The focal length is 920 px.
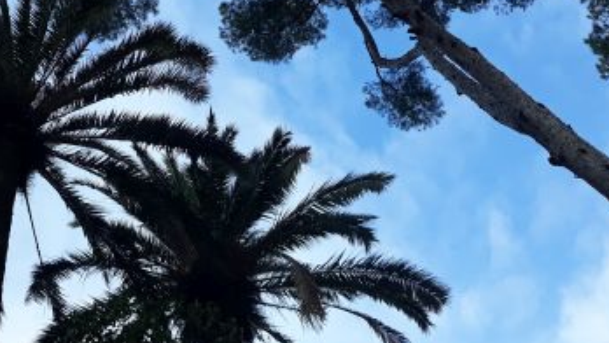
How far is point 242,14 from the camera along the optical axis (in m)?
16.5

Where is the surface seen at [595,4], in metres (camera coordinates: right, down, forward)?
(5.04, -2.91, 16.39)

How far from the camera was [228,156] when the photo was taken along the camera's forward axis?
11539 mm

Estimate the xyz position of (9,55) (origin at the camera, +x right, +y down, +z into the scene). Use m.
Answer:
(-3.67, -1.45, 11.20)

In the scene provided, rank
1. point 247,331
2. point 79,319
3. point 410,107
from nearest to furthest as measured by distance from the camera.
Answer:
point 79,319 → point 247,331 → point 410,107

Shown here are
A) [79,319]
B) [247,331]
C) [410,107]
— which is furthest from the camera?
[410,107]

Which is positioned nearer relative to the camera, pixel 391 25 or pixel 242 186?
pixel 242 186

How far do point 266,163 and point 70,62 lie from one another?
173 inches

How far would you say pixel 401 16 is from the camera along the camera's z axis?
12379 millimetres

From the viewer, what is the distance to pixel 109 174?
11.2 m

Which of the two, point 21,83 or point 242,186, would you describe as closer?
point 21,83

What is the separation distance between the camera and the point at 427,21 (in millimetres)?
12201

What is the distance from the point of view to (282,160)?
1525 cm

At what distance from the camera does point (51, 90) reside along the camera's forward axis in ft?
37.6

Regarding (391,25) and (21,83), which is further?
(391,25)

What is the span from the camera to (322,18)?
17098 millimetres

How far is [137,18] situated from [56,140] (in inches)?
193

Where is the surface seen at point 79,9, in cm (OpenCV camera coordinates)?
(-283, -204, 1136)

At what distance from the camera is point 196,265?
14.2 m

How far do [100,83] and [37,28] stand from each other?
113 cm

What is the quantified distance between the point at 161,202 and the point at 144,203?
236mm

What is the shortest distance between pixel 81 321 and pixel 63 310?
2.43 m

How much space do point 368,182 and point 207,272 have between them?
308cm
